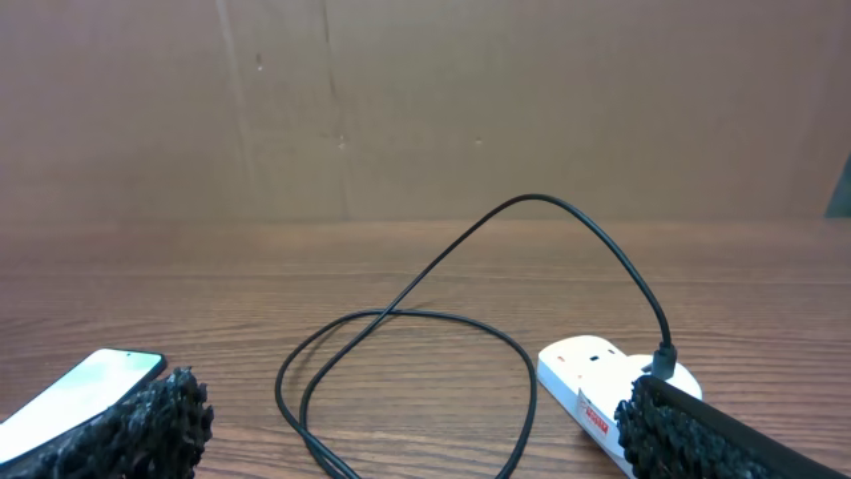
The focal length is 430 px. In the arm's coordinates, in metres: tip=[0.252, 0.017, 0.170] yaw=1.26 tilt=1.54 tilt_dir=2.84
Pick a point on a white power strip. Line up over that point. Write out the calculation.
White power strip: pixel (599, 393)
Going straight down, the gripper lands: below the image
Offset right in the image ≈ 0.101 m
Offset up in the image ≈ 0.124 m
Image right, in the arm's axes = (cos(yaw), sin(yaw)) = (cos(1.26), sin(1.26)) = (0.306, 0.952)
Image up, in the arm's axes = (-sin(yaw), cos(yaw)) = (-0.952, 0.306)
Move = offset right * image right + offset up * image up = 0.101 * (0.306, 0.952) + 0.124 * (-0.952, 0.306) = (-0.087, 0.134) m
Target = tip + move = (0.252, 0.017) + (-0.087, 0.134) = (0.165, 0.151) m
Length of the move = sqrt((-0.087)^2 + 0.134^2) = 0.160 m
Lined up before moving (within 0.02 m)? 0.160 >= 0.02, so no
